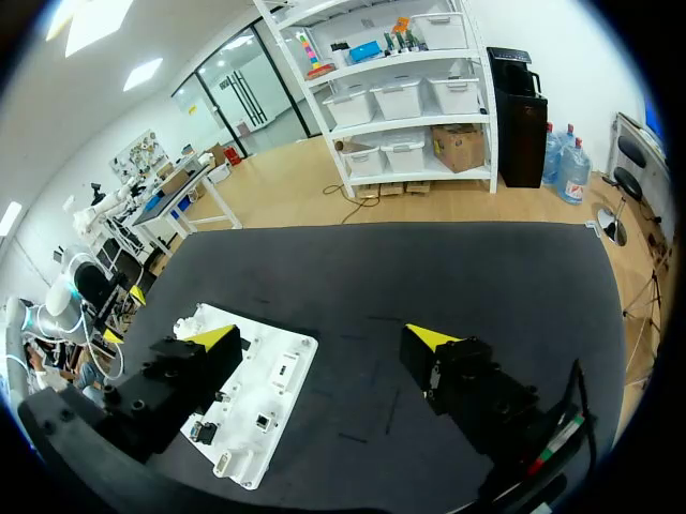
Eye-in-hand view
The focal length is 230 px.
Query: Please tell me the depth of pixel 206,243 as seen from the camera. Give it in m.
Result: 0.617 m
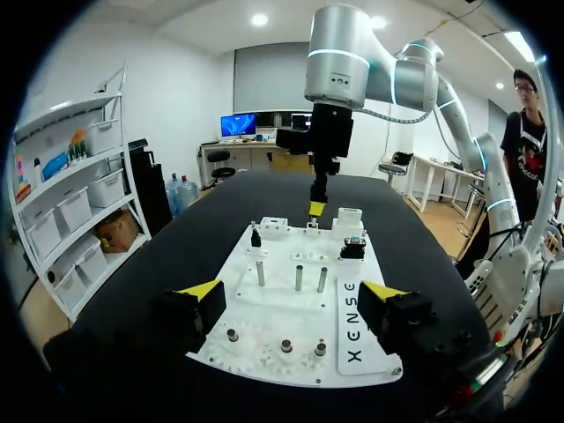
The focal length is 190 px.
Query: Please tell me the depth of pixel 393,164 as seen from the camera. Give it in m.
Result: 2.054 m
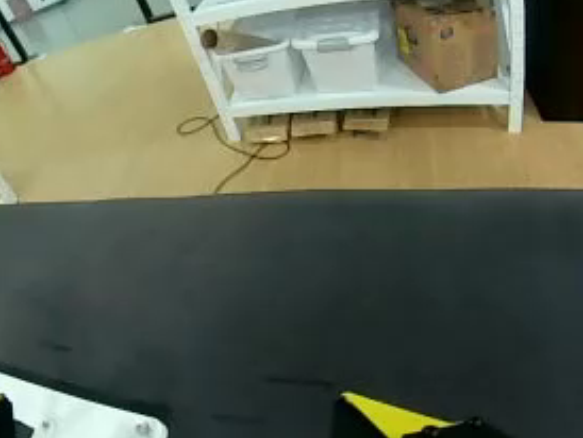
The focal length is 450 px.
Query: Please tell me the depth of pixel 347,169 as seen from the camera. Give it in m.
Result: 1.494 m
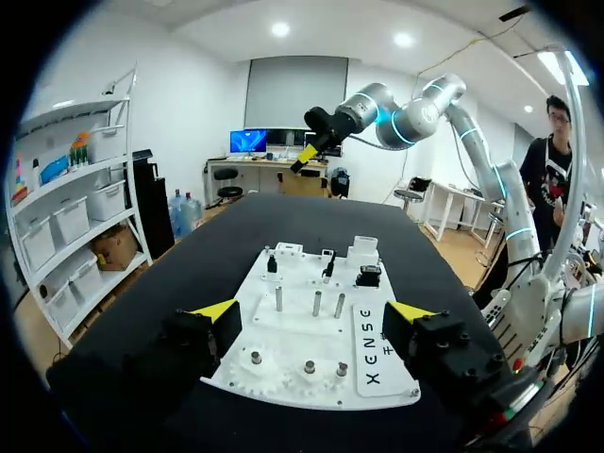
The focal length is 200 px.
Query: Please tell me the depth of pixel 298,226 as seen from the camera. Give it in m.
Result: 0.558 m
